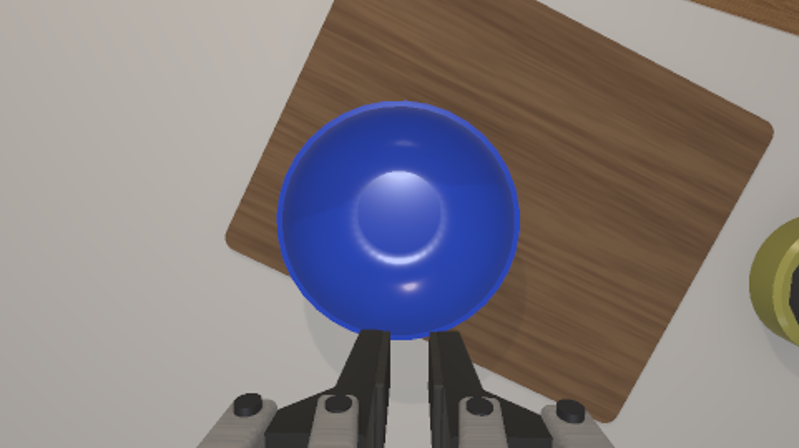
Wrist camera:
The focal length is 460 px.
<question>Give the horizontal offset in the image from the fingertips to the spot at pixel 190,369. Give it in cm.</question>
<answer>left 14.7 centimetres</answer>
<question>I need to line up with the bowl @ 397,219. How far sideways? Give it in cm.</question>
<answer>left 0.9 centimetres</answer>
<question>Quick one: is the spot at pixel 389,224 leftward of the tool tip? Write 1 for yes and 0 for no.</question>
<answer>1</answer>
